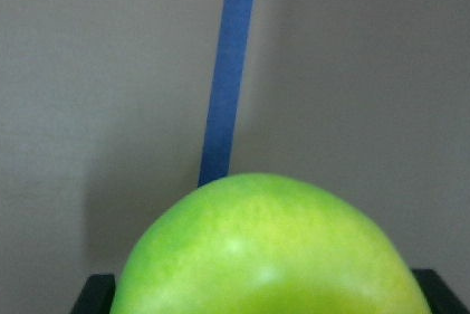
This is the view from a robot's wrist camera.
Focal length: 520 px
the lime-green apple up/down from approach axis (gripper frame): Up: 0.02 metres.
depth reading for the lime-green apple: 0.12 metres.
